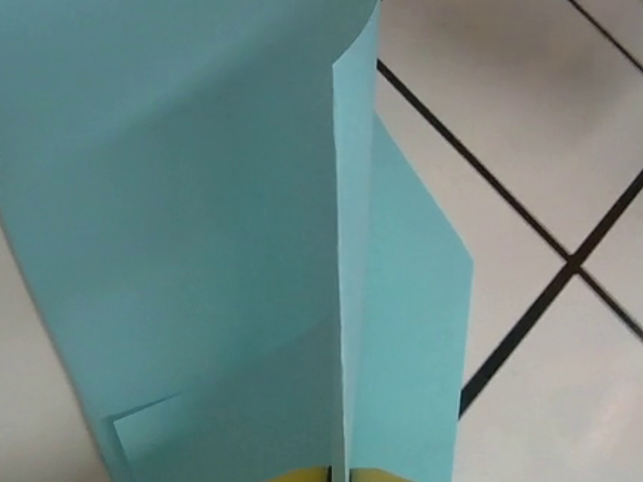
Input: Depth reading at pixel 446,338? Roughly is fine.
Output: 14 cm.
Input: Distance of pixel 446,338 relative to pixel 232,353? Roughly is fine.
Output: 5 cm.
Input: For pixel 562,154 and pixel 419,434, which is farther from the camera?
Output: Pixel 562,154.
